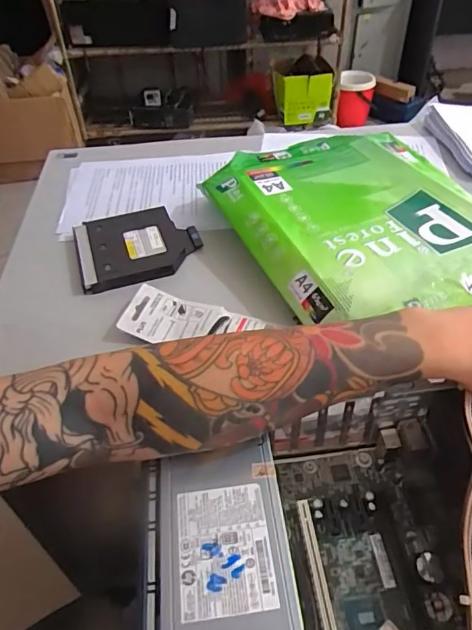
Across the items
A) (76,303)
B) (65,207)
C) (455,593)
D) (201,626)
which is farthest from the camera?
(65,207)

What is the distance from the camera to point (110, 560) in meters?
0.62

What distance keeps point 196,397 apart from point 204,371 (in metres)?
0.02

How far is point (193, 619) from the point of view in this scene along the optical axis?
0.25 metres

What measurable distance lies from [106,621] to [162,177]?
627 mm

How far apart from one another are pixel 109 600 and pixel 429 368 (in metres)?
0.48

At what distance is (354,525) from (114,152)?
74.8 centimetres

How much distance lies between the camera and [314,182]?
2.076ft

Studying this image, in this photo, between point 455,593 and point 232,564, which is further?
point 455,593

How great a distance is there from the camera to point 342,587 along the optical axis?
1.107 feet

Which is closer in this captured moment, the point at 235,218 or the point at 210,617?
the point at 210,617

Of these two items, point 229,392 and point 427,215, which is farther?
point 427,215

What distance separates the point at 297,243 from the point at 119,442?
0.32 m

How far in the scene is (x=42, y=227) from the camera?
0.69 m

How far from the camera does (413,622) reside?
319 mm

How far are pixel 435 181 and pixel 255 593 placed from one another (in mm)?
522

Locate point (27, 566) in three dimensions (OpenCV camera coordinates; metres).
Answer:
(-0.488, 0.591, 1.129)

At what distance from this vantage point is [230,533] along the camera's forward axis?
0.28 meters

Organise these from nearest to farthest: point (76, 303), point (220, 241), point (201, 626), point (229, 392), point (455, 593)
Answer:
point (201, 626) → point (229, 392) → point (455, 593) → point (76, 303) → point (220, 241)

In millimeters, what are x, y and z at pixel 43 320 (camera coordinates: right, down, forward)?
(-234, 7, 585)

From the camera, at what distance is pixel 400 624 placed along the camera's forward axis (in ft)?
1.05

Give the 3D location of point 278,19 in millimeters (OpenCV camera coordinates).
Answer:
(208, -1439, 2340)

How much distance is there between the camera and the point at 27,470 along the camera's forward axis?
27.7cm
